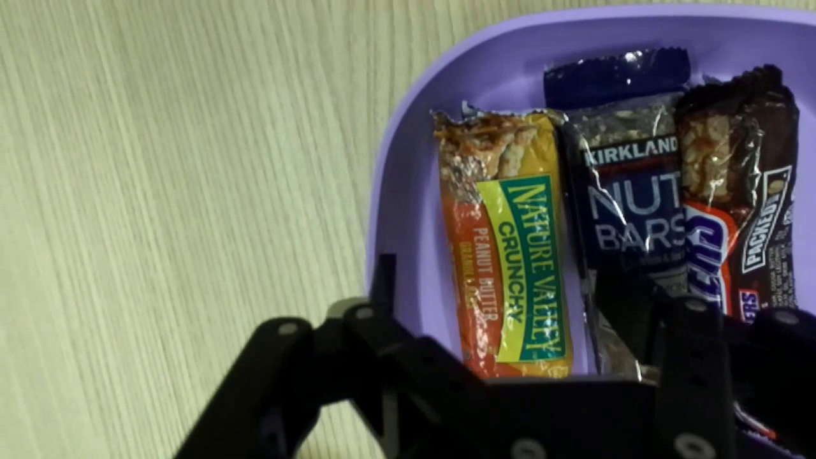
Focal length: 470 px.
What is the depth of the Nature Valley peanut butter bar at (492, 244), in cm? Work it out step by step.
True size ≈ 3.8 cm
Endpoints: (450, 249), (565, 238)
Size in the image = √((565 − 450)² + (249 − 238)²) = 116 px
Distance from the camera = focal length × true size ÷ size in the image = 470 × 3.8 ÷ 116 = 15.4 cm
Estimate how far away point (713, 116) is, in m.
0.147
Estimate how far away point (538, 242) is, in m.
0.152
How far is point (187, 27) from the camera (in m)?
0.206
